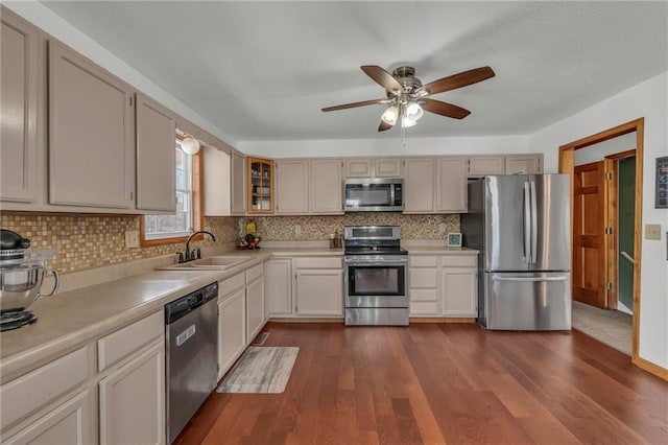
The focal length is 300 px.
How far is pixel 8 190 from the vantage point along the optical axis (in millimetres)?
1142

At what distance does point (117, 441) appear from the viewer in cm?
126

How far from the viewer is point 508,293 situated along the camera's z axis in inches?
134

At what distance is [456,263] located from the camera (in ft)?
12.0

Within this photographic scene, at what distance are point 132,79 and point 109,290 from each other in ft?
5.09

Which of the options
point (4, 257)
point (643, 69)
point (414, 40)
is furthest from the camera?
point (643, 69)

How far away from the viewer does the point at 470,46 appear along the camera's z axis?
1.94 metres

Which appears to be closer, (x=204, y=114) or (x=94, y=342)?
(x=94, y=342)

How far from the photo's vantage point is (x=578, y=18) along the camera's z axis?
67.2 inches

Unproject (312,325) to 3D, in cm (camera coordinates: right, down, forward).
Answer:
(-26, 125, 365)

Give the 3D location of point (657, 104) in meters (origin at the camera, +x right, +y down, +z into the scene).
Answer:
(2.60, -0.95, 2.41)

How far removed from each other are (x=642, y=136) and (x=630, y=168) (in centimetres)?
189

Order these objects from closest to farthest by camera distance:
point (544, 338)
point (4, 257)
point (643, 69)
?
point (4, 257) < point (643, 69) < point (544, 338)

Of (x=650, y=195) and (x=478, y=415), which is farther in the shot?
(x=650, y=195)

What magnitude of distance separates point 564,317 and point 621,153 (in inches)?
91.5

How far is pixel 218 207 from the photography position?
3.33 m

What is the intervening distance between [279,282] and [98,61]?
264 centimetres

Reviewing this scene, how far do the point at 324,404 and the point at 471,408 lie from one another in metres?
0.99

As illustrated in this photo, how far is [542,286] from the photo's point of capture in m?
3.36

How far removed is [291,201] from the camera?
404 cm

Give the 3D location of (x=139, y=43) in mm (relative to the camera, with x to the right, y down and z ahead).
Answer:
(-1246, -1146, 1917)

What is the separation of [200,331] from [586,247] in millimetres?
5242
